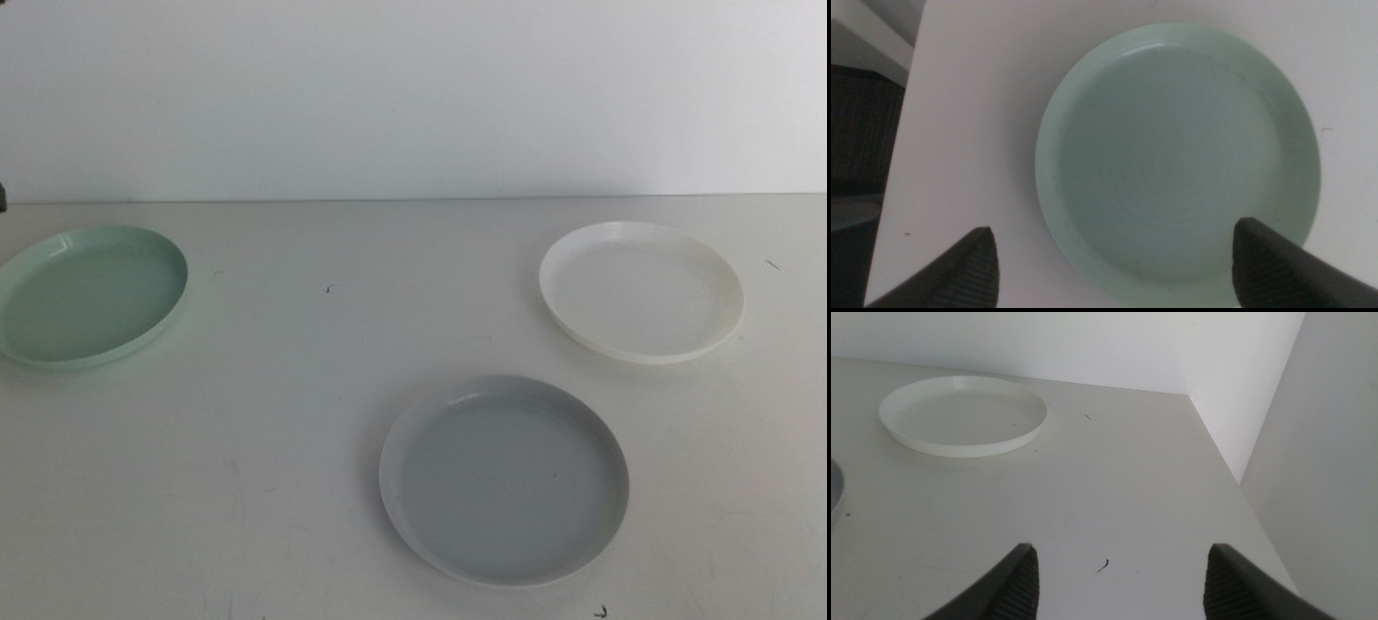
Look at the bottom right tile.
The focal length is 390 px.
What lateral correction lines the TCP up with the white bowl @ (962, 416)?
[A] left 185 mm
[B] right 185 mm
[A] left 185 mm
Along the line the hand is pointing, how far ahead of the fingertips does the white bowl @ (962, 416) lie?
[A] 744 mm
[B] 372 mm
[B] 372 mm
